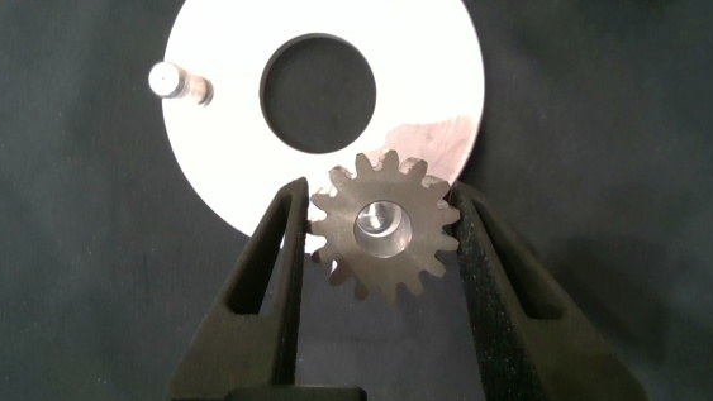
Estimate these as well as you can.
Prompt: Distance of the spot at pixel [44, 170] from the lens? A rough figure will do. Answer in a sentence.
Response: The depth is 19 cm.

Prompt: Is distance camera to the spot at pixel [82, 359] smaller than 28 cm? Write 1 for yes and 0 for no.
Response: 1

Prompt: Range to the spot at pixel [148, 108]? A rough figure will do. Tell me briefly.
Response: Estimated at 18 cm.

